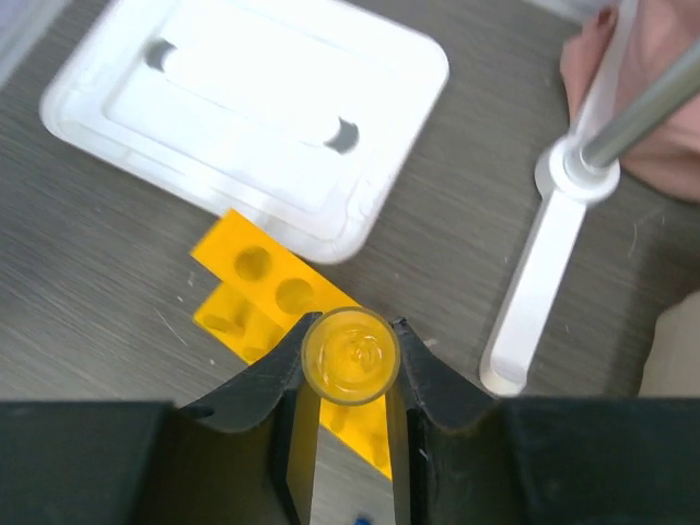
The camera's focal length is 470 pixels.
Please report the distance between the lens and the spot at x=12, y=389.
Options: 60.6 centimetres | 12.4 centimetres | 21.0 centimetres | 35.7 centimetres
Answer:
35.7 centimetres
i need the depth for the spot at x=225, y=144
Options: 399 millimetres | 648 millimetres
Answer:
399 millimetres
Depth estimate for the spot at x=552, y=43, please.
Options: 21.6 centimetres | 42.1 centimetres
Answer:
42.1 centimetres
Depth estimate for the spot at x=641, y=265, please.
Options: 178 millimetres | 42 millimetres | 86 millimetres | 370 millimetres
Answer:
370 millimetres
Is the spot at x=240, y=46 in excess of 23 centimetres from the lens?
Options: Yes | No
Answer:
Yes
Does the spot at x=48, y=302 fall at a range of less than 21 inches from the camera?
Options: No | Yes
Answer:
Yes
